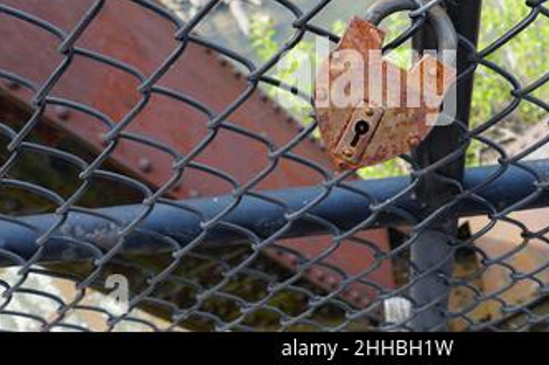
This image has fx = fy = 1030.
closest between the spot at pixel (341, 119) and the spot at pixel (273, 256) = The spot at pixel (341, 119).
camera range gap the spot at pixel (313, 245) over the rusty padlock near (381, 90) = 20.6 centimetres.
range to the padlock shackle = 54.2 centimetres.
the rusty padlock near (381, 90) → the spot at pixel (273, 256) length = 20.1 centimetres.
est. distance the padlock shackle near (432, 15) to the spot at pixel (313, 245) = 25.6 centimetres.
spatial distance the spot at pixel (161, 174) to the spot at pixel (341, 119) = 16.6 centimetres.
